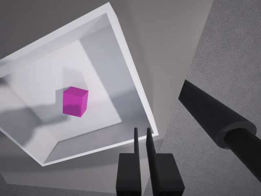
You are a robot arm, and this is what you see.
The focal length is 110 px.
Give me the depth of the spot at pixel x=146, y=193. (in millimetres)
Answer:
I'd estimate 1934 mm.
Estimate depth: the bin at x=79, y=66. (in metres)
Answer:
Close to 0.209 m.
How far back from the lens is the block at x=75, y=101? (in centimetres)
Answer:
It's about 20.7 cm away.
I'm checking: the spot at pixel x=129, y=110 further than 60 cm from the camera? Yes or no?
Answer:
no
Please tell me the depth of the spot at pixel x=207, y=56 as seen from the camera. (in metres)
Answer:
Looks like 0.934 m.
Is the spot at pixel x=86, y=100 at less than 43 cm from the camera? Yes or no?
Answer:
yes
